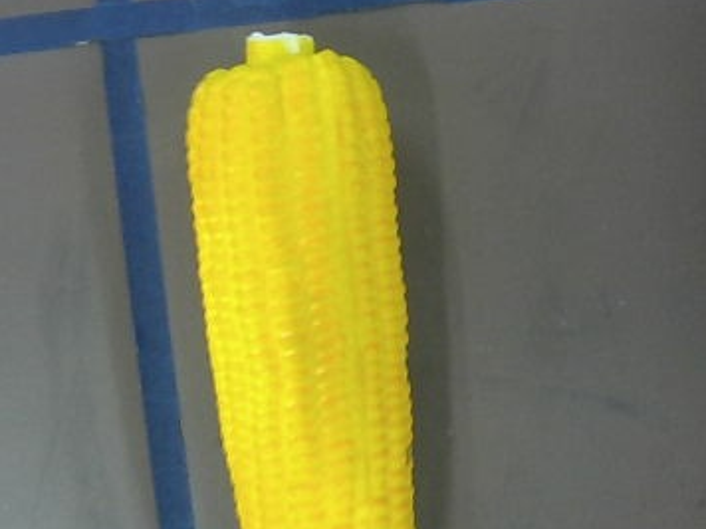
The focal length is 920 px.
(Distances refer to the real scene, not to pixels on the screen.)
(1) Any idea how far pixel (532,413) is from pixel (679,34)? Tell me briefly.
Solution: The estimated distance from pixel (679,34) to pixel (532,413) is 114 mm.
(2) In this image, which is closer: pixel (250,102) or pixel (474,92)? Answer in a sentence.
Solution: Weighing pixel (250,102) against pixel (474,92) for camera distance, the nearer is pixel (250,102).
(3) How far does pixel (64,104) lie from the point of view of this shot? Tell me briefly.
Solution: Pixel (64,104) lies at roughly 249 mm from the camera.
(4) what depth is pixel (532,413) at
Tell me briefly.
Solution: The z-distance from the camera to pixel (532,413) is 263 mm.
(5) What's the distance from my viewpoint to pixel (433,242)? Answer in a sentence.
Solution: In this image, the depth of pixel (433,242) is roughly 259 mm.
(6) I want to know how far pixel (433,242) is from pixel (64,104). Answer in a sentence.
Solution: The real-world distance between pixel (433,242) and pixel (64,104) is approximately 108 mm.
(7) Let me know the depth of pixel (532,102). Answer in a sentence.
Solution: In this image, the depth of pixel (532,102) is roughly 261 mm.
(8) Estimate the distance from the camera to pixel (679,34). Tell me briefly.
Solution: Judging by eye, pixel (679,34) is 264 mm from the camera.
